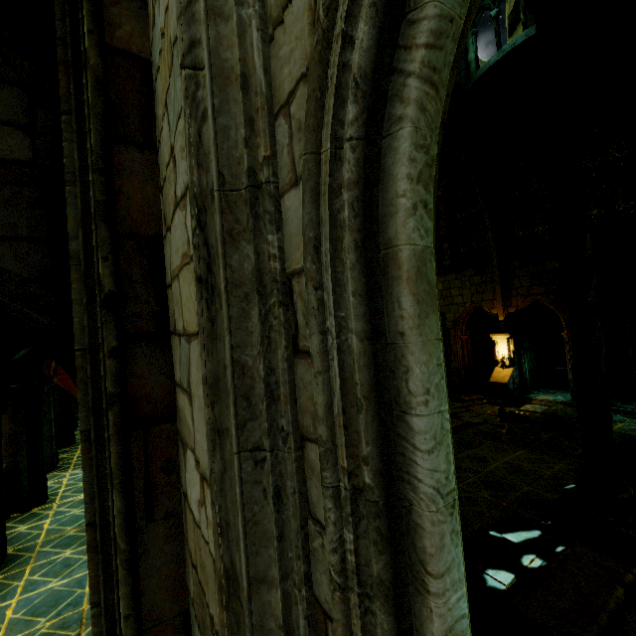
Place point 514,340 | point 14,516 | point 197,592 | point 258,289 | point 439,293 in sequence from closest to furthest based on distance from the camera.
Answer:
point 258,289 < point 197,592 < point 14,516 < point 514,340 < point 439,293

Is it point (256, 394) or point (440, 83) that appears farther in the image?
point (256, 394)

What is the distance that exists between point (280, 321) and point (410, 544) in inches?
36.3

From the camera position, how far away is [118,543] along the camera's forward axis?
6.75ft

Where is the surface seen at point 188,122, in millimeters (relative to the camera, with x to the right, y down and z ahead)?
(-569, -857, 1396)

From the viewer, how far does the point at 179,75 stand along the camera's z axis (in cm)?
156

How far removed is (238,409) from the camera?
4.53ft

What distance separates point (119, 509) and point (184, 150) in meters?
2.22

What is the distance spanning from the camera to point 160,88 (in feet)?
7.03

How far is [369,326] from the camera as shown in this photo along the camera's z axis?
1.02 m

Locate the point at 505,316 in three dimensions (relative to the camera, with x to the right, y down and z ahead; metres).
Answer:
(9.38, -0.07, 15.92)

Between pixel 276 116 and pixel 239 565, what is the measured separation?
76.4 inches

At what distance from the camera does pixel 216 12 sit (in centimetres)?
145

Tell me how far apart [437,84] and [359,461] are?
4.01ft

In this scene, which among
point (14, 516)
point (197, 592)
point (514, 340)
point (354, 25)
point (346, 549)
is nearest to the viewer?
point (354, 25)

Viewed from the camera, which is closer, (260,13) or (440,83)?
(440,83)

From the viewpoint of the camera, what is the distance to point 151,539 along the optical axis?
219cm

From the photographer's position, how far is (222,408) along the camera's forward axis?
1.38 meters

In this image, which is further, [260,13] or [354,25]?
[260,13]

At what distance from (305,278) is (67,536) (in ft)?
31.0

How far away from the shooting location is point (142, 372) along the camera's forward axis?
7.32ft

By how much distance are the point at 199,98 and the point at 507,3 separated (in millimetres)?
24637

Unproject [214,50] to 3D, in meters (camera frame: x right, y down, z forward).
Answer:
(-0.47, -1.21, 1.44)
